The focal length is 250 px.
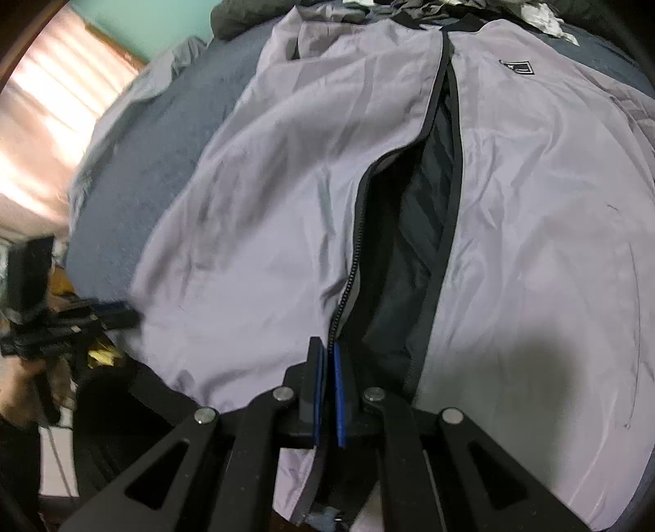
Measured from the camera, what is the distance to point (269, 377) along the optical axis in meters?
0.136

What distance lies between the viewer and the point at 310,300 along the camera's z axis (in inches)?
5.43

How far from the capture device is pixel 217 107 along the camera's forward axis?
1.084ft

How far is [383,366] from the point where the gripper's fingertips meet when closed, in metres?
0.031

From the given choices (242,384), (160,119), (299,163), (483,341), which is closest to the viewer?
(483,341)

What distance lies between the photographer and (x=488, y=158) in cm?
12.3

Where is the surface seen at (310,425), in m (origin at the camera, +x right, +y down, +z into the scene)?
(-0.005, 0.045, 0.067)

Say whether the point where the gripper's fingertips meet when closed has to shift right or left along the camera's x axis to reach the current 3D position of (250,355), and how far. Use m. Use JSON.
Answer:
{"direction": "left", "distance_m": 0.046}

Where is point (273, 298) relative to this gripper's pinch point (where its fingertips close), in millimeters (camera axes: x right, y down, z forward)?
(-34, -24, 23)

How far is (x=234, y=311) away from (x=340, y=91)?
201 millimetres

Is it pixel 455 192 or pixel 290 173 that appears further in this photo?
pixel 290 173

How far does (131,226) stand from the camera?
1.027 ft

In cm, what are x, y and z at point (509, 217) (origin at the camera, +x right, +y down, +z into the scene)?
(10.0, -3.3, 10.8)

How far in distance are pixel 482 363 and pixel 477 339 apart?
0.015 metres

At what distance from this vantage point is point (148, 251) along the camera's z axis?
7.89 inches

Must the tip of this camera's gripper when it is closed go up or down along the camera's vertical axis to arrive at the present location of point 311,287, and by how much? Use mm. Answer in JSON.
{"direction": "up", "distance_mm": 31}

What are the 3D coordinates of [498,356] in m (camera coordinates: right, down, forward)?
(0.083, 0.038, 0.097)

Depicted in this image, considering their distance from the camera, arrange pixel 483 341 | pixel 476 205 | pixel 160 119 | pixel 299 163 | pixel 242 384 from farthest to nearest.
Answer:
pixel 160 119 > pixel 299 163 > pixel 242 384 > pixel 476 205 > pixel 483 341

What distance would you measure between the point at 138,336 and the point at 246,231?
0.572 ft

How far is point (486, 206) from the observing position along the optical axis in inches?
4.63

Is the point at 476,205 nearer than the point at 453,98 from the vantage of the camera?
Yes

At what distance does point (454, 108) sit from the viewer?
0.148 meters

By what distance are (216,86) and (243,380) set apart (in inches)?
23.01

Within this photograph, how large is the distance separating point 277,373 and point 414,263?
9.7cm

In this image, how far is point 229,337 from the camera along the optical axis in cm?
15.5

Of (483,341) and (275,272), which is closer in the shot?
(483,341)
